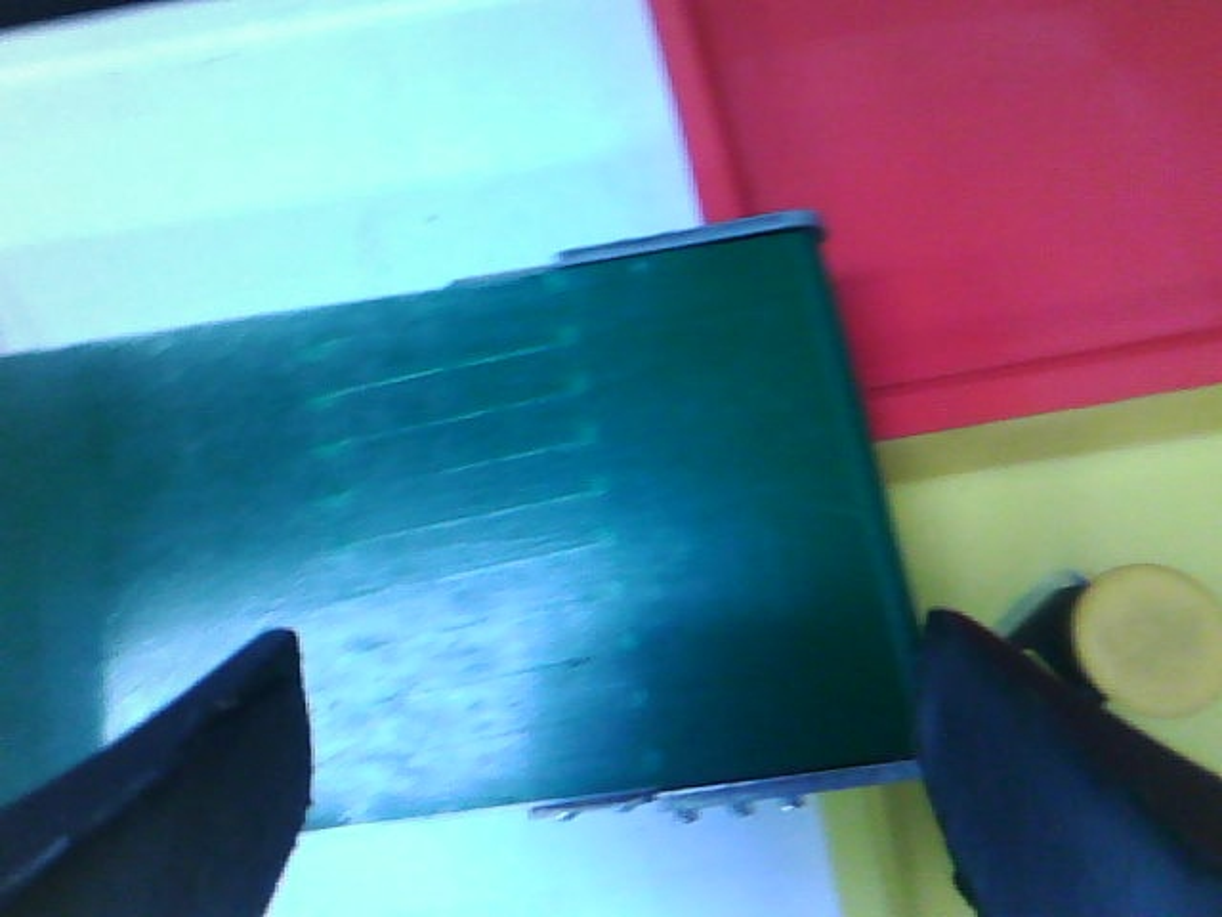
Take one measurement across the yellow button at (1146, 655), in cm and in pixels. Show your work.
Real size ≈ 3.6 cm
Opposite edges: (1146, 566), (1146, 713)
Size in pixels = 713 − 566 = 147 px
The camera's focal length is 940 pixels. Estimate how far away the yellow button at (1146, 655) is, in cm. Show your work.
Distance from the camera = focal length × real size ÷ size in pixels = 940 × 3.6 ÷ 147 = 23.0 cm
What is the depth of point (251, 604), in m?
0.258
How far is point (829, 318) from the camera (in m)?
0.267
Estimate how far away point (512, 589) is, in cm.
25.5
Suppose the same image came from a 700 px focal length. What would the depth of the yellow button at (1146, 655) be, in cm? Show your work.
Distance from the camera = focal length × real size ÷ size in pixels = 700 × 3.6 ÷ 147 = 17.1 cm
